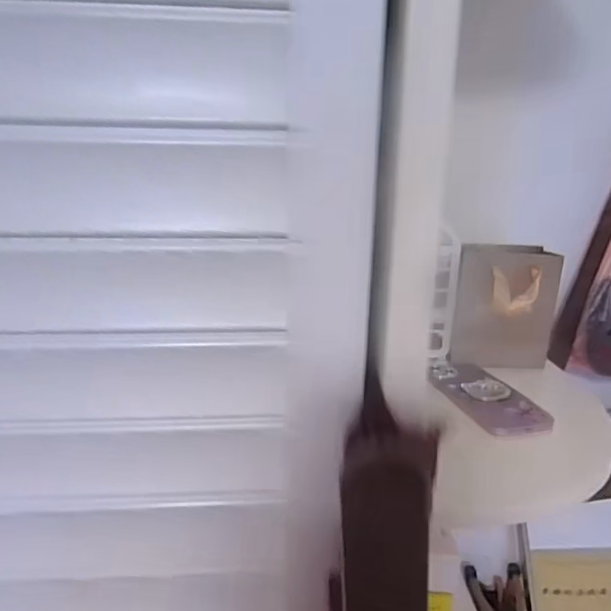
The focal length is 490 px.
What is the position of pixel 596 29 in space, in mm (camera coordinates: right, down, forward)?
(1120, -1064, 1899)

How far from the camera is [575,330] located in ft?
2.897

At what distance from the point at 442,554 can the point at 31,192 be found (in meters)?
0.925

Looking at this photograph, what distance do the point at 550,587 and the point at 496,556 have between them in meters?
0.168

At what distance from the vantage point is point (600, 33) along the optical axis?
189.0 centimetres

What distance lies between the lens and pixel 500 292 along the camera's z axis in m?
0.618

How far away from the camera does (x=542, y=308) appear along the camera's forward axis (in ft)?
2.135

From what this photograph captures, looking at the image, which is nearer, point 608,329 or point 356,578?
point 356,578

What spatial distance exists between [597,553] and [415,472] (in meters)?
1.169

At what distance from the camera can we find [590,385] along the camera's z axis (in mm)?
962

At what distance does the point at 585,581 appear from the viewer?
1.130 m

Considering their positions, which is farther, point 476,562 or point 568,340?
point 476,562

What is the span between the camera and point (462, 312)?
67.6 centimetres

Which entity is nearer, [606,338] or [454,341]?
[454,341]

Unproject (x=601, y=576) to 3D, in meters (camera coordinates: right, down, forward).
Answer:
(0.680, 0.621, 1.129)

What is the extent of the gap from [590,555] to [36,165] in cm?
133.0

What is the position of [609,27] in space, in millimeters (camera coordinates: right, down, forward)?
(1163, -1063, 1881)

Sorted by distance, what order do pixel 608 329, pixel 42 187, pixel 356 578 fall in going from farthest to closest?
pixel 608 329
pixel 42 187
pixel 356 578

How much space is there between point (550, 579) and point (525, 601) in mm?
205

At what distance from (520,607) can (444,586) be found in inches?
6.57

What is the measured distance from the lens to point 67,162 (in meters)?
0.475

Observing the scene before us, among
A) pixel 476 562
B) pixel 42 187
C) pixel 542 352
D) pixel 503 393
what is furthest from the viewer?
pixel 476 562

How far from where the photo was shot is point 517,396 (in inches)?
22.23
